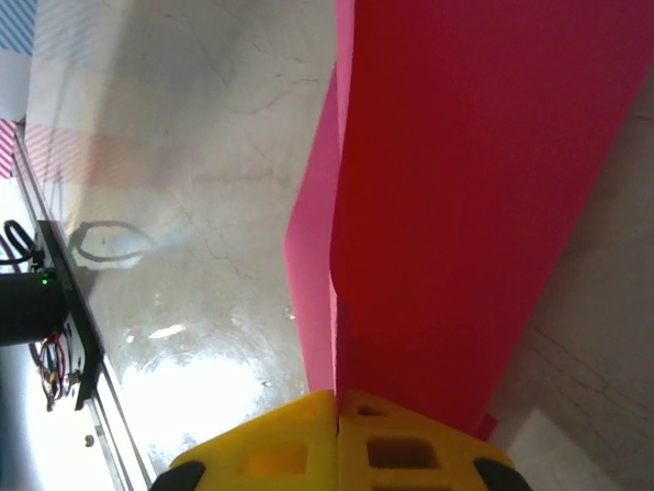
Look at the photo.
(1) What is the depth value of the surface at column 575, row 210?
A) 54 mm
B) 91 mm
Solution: B
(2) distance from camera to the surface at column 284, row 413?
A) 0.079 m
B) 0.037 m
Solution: A
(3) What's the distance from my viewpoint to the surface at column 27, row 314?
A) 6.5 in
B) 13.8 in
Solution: B
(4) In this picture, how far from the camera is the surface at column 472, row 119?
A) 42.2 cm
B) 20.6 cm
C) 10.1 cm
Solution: C
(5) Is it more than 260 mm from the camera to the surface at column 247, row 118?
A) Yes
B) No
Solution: B
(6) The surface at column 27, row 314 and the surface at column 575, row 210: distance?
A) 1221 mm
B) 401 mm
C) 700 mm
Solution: B
